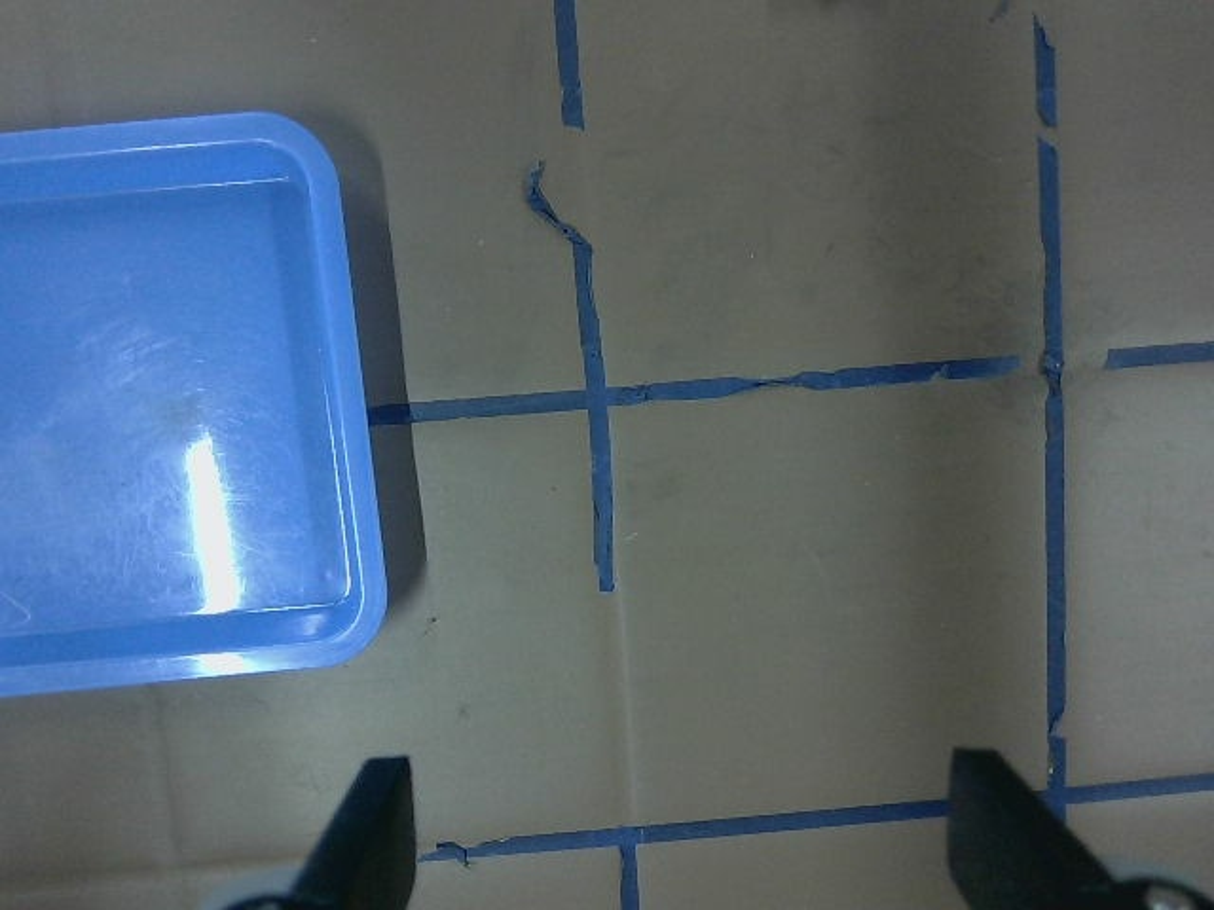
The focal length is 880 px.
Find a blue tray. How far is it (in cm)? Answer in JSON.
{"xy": [192, 522], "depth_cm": 44.7}
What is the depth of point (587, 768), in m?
0.474
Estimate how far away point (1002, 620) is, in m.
0.472
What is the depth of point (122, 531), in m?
0.447
